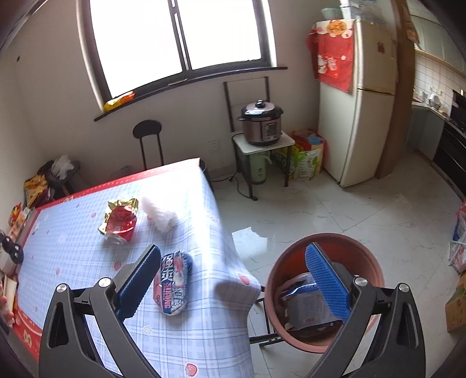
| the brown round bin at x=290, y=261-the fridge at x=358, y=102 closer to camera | the brown round bin |
